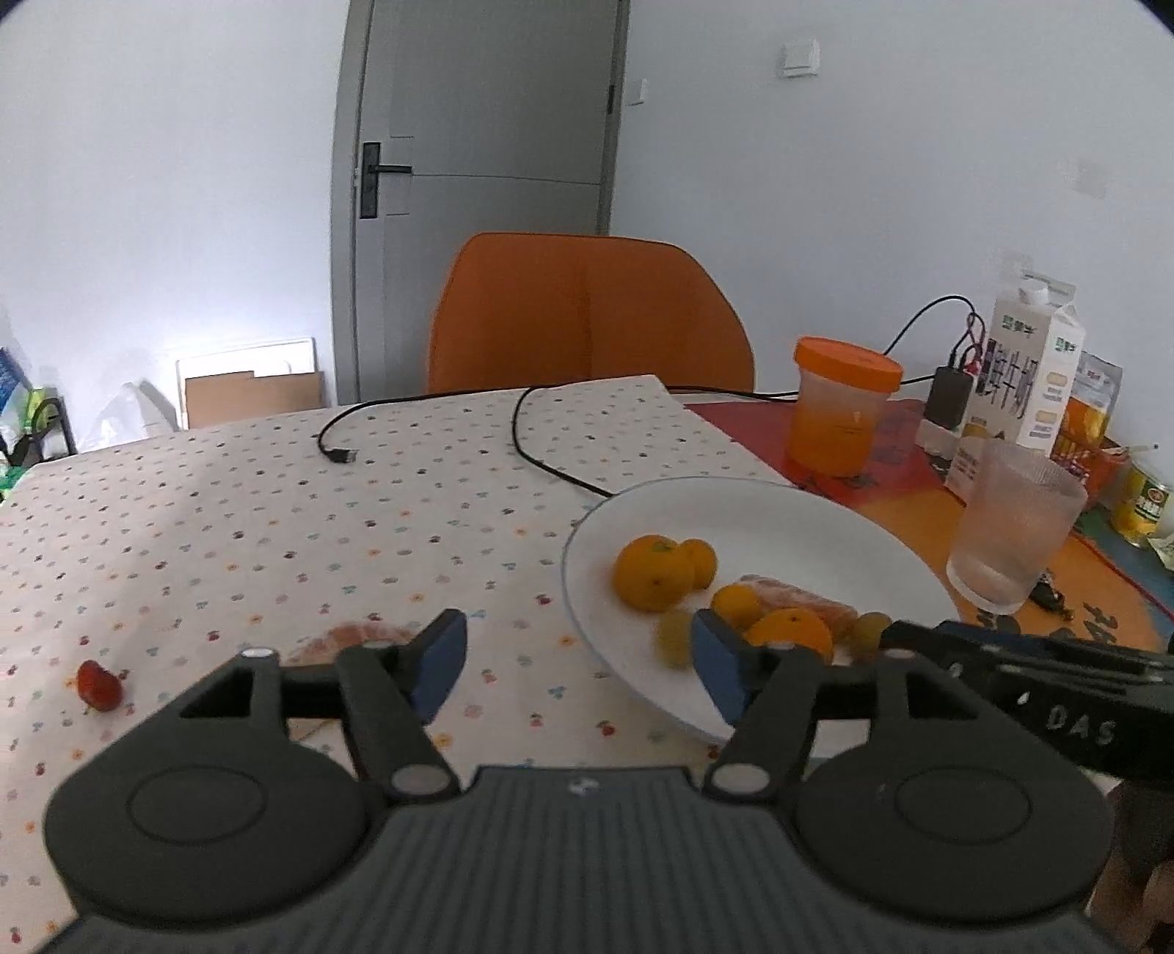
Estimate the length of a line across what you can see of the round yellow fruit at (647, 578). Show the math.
Real size ≈ 3.7 cm
Edges: (624, 602), (678, 547)
Size in the image = √((678 - 624)² + (602 - 547)²) = 77 px
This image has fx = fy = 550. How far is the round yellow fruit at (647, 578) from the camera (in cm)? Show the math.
Distance = focal length × real size / size in the image = 550 × 3.7 / 77 = 26.4 cm
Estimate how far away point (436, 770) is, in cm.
6.1
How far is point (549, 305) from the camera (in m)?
0.719
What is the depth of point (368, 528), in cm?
31.8
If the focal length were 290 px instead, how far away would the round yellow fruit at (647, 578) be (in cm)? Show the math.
Distance = focal length × real size / size in the image = 290 × 3.7 / 77 = 13.9 cm
